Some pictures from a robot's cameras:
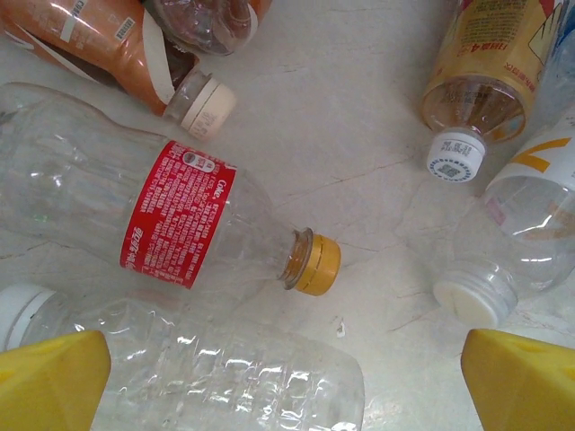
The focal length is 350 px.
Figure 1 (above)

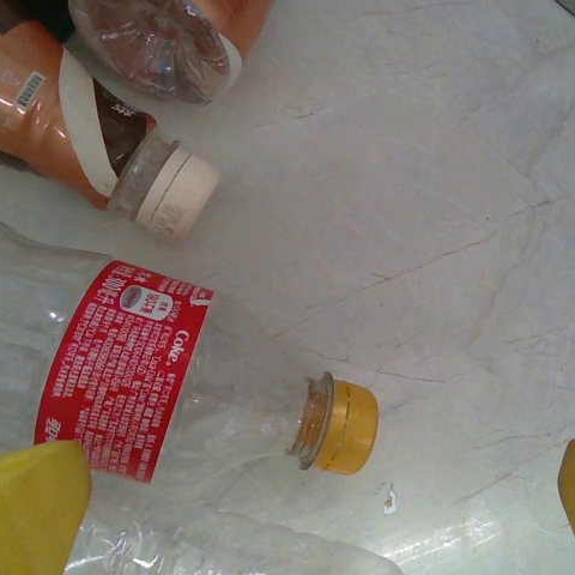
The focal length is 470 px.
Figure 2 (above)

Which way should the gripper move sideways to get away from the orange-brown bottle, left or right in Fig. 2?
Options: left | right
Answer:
right
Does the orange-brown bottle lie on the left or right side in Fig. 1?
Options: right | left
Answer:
right
